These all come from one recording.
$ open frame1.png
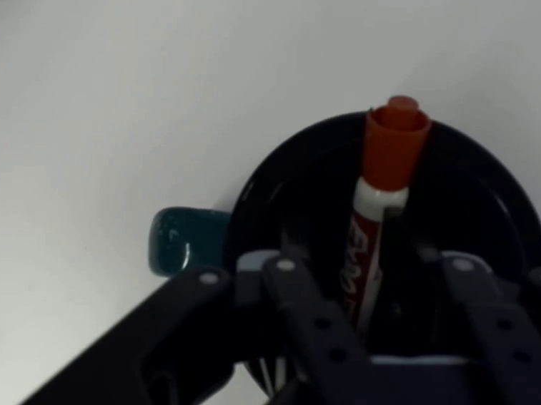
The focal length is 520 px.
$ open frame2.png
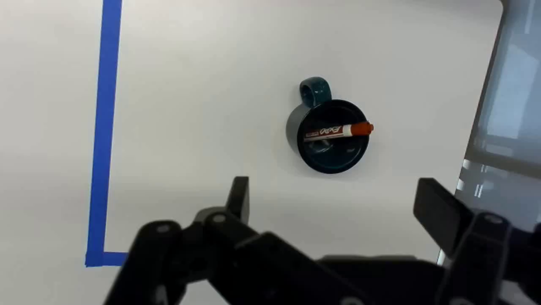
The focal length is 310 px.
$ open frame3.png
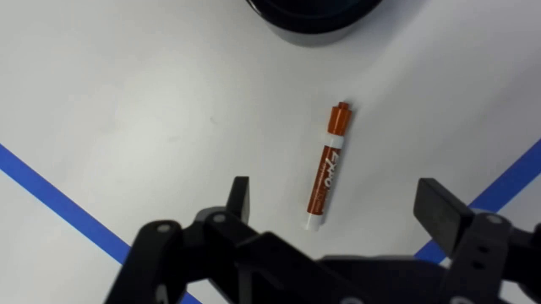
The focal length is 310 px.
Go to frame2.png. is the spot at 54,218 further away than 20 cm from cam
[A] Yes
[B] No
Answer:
[A] Yes
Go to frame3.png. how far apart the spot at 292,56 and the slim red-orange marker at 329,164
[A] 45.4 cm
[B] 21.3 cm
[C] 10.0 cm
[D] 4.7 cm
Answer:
[C] 10.0 cm
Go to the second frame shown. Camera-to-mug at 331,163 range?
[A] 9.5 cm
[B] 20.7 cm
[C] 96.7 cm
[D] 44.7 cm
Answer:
[D] 44.7 cm
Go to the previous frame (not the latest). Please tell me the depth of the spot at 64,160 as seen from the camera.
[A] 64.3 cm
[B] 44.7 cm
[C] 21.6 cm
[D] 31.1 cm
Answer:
[B] 44.7 cm
